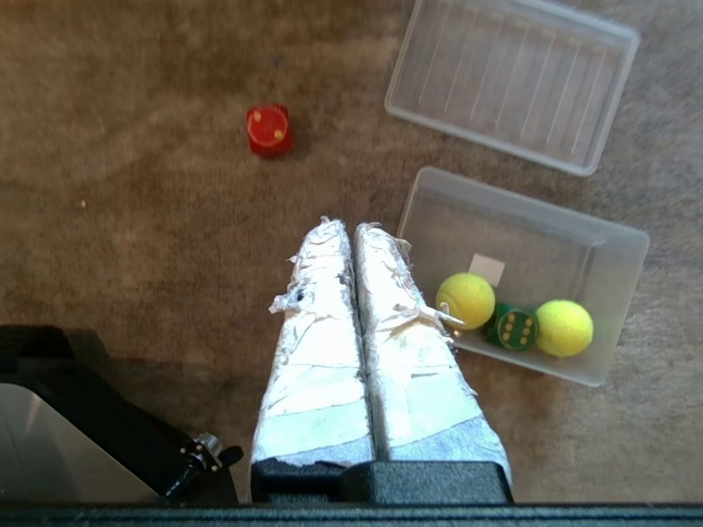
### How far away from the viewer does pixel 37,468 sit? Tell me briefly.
Measured from the camera, pixel 37,468 is 331mm away.

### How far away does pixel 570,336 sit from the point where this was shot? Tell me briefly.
The camera is separated from pixel 570,336 by 551mm.

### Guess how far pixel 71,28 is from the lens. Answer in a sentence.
The distance from the camera to pixel 71,28 comes out to 555mm.

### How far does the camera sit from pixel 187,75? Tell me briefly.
Pixel 187,75 sits 568mm from the camera.

